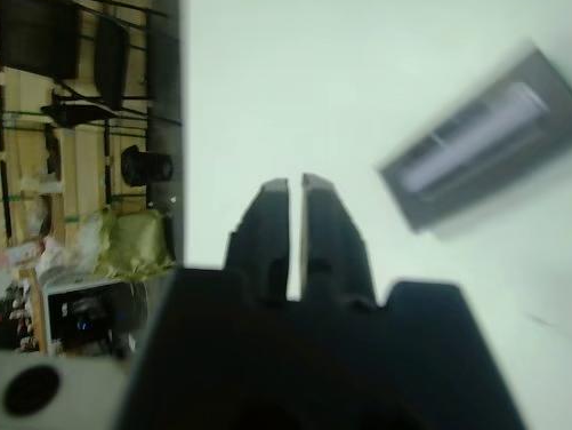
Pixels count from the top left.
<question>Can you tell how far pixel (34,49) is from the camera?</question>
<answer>1864 millimeters.</answer>
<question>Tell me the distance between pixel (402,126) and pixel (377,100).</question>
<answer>32 millimeters.</answer>
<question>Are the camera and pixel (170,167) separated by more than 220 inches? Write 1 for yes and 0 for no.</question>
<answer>0</answer>
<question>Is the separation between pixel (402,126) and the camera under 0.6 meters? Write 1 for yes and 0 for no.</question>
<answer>1</answer>
